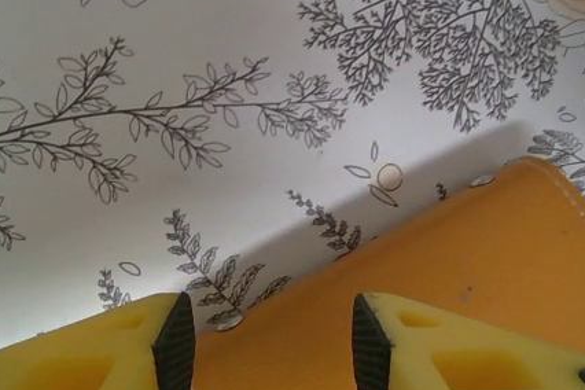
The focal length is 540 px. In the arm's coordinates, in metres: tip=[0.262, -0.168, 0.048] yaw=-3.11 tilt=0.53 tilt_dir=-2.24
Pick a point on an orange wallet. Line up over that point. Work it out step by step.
Orange wallet: pixel (512, 254)
Where the gripper would land: (220, 260)
Gap right in the picture ≈ 0.059 m
Gap up in the picture ≈ 0.002 m
Picture right, in the arm's axes = (cos(yaw), sin(yaw)) = (cos(-3.11), sin(-3.11)) = (-1.000, -0.032)
Picture up, in the arm's axes = (-sin(yaw), cos(yaw)) = (0.032, -1.000)
Move = gap right × picture right + gap up × picture up = 0.059 × (-1.000, -0.032) + 0.002 × (0.032, -1.000) = (-0.059, -0.004) m
Target = tip + move = (0.262, -0.168) + (-0.059, -0.004) = (0.203, -0.172) m
Length of the move = √((-0.059)² + (-0.004)²) = 0.059 m
Lined up before the move (within 0.02 m)? 0.059 ≥ 0.02, so no
